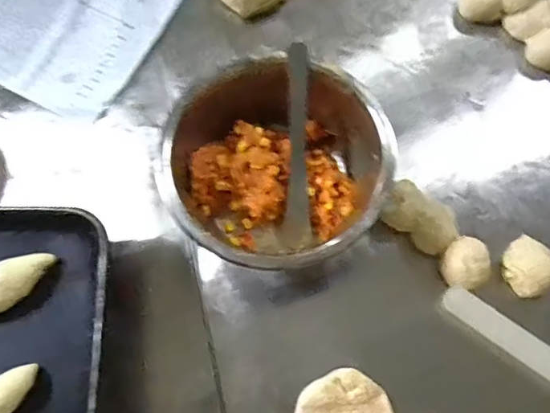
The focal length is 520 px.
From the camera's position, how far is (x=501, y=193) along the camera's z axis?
54.1 centimetres

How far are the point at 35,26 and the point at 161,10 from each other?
5.92 inches

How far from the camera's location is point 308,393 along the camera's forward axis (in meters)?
0.475

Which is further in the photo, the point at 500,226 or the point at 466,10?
the point at 466,10

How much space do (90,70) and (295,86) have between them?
25.2 cm

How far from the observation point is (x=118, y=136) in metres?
0.578

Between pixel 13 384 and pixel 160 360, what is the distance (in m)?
0.130

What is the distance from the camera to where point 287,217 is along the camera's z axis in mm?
528

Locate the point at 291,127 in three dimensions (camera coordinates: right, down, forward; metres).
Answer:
(0.017, -0.078, 0.510)

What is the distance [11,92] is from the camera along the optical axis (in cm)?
59.7

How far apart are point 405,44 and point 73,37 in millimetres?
388

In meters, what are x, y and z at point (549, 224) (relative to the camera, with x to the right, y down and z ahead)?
(0.278, 0.018, 0.519)

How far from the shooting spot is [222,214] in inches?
20.83

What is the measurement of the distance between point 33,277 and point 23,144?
178mm

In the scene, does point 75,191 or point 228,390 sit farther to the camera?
point 75,191

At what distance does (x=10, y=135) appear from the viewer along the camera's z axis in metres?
0.580

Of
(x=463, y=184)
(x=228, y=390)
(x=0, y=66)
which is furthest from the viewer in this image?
(x=0, y=66)

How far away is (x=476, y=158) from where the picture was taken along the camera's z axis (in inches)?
22.01

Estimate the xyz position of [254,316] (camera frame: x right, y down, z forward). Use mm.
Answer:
(-20, 107, 505)

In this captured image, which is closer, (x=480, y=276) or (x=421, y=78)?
(x=480, y=276)

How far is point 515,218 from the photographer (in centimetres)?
52.8

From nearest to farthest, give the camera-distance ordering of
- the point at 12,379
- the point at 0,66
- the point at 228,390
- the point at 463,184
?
the point at 12,379, the point at 228,390, the point at 463,184, the point at 0,66

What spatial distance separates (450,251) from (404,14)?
0.972 ft
